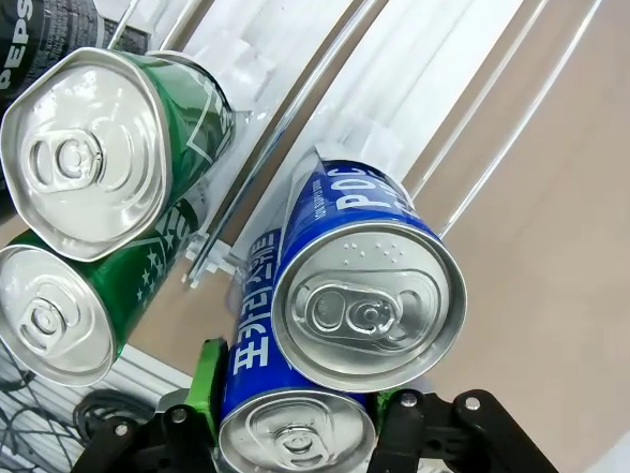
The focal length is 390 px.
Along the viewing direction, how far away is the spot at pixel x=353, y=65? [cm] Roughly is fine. 20 centimetres
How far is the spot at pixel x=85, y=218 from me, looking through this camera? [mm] 84 millimetres
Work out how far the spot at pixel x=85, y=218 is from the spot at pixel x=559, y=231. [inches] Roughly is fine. 11 inches
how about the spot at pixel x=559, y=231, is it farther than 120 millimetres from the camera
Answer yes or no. Yes
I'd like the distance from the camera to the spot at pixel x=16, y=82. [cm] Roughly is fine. 9 centimetres
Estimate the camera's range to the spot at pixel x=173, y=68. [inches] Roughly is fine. 4 inches
